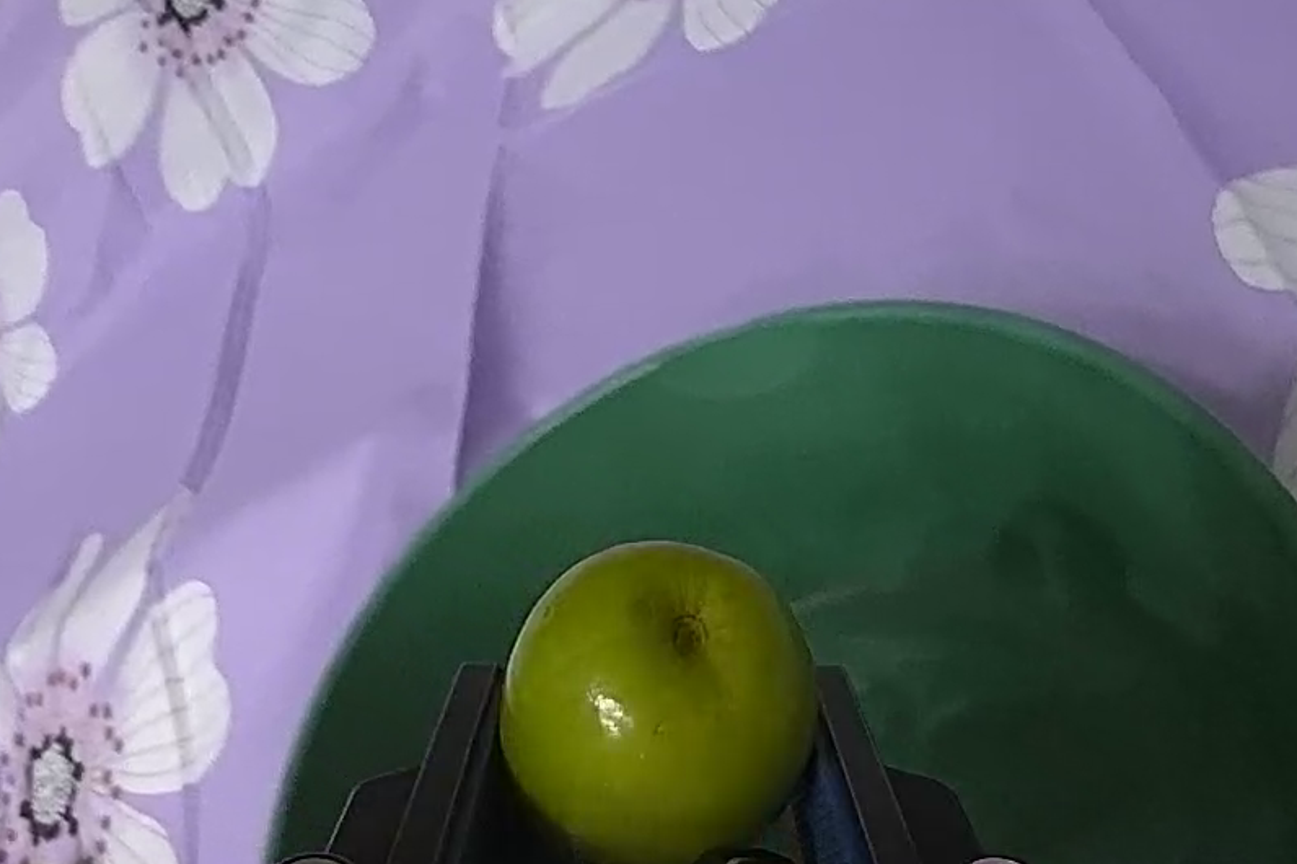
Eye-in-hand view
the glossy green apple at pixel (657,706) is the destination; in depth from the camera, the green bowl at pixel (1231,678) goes closer
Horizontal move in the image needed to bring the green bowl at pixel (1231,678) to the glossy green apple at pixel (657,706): left.
